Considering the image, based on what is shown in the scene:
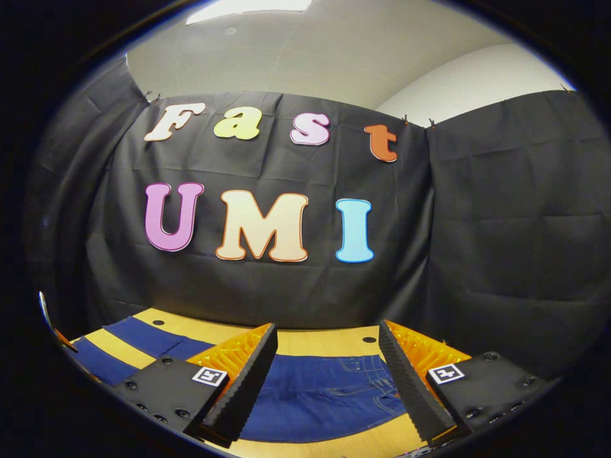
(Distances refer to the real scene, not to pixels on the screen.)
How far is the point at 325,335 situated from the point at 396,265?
0.50 m

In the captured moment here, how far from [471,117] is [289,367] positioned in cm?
155.9

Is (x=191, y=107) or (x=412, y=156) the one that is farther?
(x=412, y=156)

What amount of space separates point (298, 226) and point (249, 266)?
0.882 ft

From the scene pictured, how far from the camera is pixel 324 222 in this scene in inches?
33.46

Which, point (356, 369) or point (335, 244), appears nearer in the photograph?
point (356, 369)

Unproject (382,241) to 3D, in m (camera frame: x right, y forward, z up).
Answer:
(0.349, 0.881, -0.064)

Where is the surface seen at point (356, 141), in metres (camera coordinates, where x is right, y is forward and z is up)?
(0.246, 0.931, 0.511)

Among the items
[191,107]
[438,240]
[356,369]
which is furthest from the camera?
[438,240]

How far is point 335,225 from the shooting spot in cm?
85.6

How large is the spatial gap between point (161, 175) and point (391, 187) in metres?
1.07

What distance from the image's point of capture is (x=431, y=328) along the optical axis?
2.712 feet

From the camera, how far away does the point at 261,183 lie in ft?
2.62

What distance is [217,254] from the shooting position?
0.75 m

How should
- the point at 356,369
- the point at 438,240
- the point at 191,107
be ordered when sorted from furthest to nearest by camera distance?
the point at 438,240
the point at 191,107
the point at 356,369

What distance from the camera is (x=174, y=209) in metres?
0.70

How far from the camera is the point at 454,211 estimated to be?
830 millimetres

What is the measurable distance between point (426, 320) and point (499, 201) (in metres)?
0.81

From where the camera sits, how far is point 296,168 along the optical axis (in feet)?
2.75

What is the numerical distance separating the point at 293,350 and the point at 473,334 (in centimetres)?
83.1

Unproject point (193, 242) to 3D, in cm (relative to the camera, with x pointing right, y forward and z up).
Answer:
(-45.0, 72.3, -5.5)

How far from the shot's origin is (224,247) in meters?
0.76

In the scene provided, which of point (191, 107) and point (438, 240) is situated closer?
point (191, 107)
